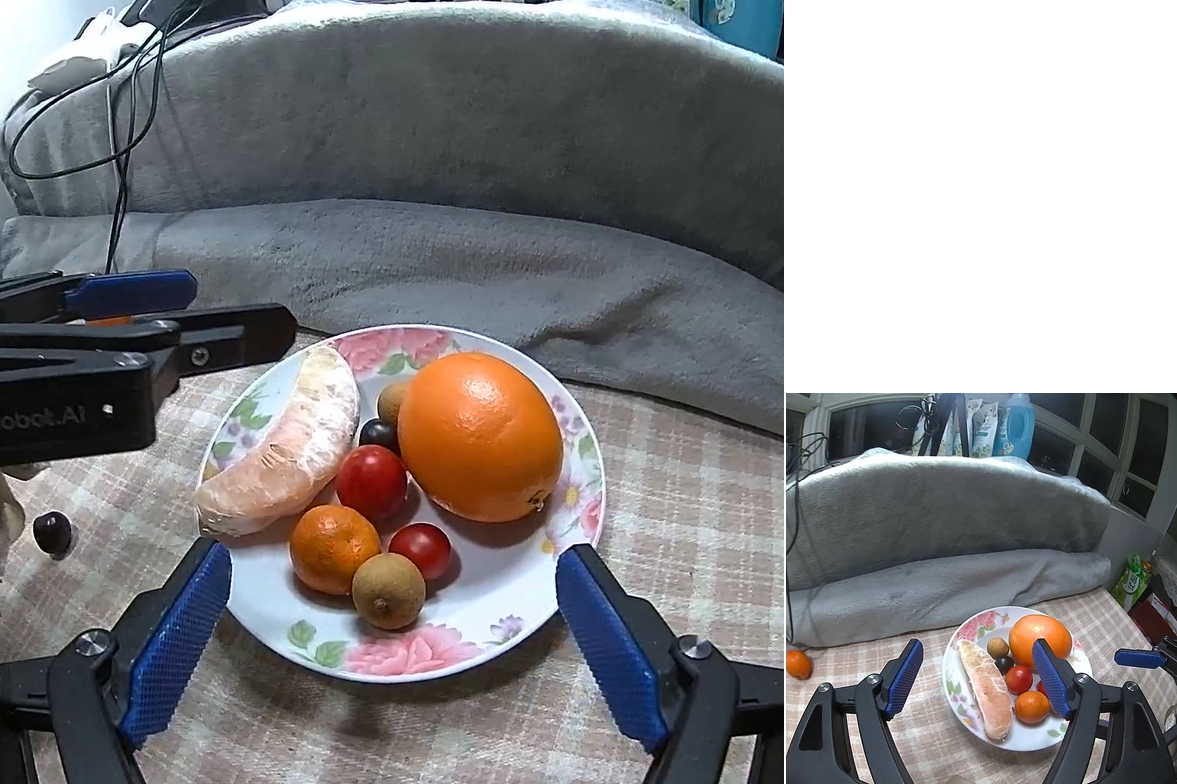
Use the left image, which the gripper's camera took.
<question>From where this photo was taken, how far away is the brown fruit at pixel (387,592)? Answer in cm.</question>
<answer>15.9cm.</answer>
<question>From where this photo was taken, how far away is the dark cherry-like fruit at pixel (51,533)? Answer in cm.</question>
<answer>21.2cm.</answer>
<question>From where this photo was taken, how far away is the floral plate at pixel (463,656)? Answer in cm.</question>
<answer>14.8cm.</answer>
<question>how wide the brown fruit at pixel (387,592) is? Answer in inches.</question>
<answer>1.1in.</answer>
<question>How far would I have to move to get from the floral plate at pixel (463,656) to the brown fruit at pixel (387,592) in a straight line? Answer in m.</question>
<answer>0.035m.</answer>
